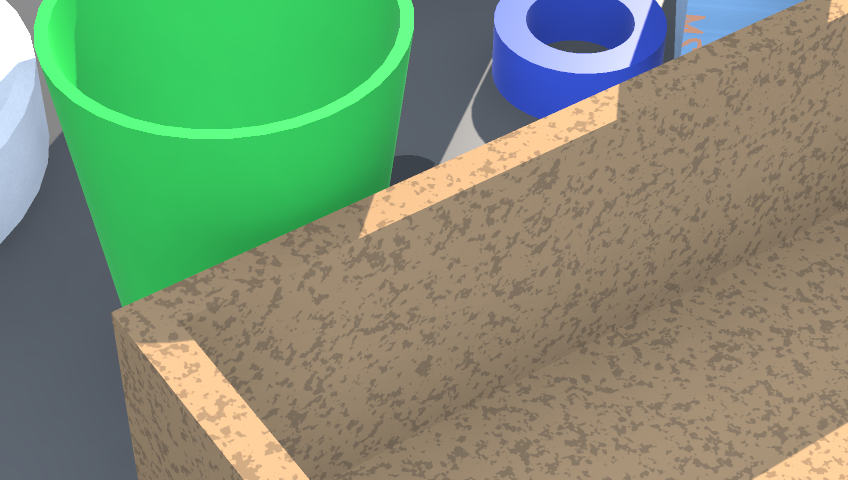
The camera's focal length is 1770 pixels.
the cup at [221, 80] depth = 43.1 cm
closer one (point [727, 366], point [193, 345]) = point [193, 345]
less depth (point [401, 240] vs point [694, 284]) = point [401, 240]
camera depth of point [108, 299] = 45.9 cm
